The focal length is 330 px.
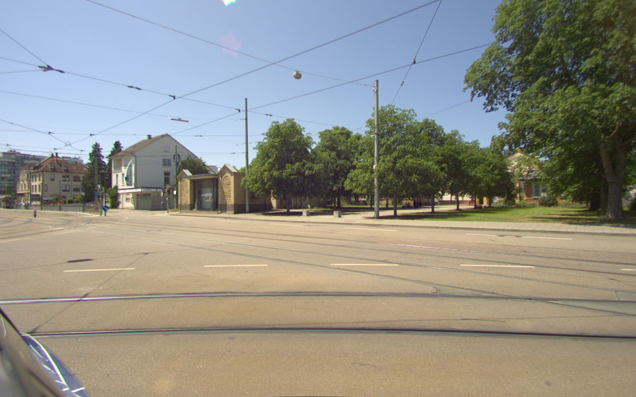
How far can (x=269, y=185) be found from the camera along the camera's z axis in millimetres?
30519

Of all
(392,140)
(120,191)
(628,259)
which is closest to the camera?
(628,259)

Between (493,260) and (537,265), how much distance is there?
0.97m

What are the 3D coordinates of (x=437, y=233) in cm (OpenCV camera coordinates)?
(606, 173, 1613)

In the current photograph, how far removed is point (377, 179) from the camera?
24177 mm

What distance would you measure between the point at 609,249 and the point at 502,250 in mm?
3111

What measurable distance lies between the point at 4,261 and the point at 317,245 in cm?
886

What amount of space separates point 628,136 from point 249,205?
31378 mm

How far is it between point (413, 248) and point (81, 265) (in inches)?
370

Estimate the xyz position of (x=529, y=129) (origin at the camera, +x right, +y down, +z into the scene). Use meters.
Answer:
(10.81, -3.29, 16.48)

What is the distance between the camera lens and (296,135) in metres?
33.8

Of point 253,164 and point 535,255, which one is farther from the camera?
point 253,164

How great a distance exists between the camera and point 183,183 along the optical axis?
140 ft

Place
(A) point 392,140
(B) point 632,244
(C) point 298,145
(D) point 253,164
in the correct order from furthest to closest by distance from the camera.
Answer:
(D) point 253,164 > (C) point 298,145 > (A) point 392,140 > (B) point 632,244

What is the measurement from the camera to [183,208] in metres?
42.7

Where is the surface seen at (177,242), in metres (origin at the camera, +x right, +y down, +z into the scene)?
(-5.35, 1.74, 13.05)

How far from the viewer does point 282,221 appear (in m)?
27.8

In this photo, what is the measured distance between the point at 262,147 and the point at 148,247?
22.3m

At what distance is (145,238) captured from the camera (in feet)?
49.4

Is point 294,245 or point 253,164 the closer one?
point 294,245

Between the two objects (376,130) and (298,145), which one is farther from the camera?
(298,145)

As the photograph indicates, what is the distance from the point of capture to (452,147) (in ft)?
107

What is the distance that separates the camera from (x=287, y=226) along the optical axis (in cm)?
2230
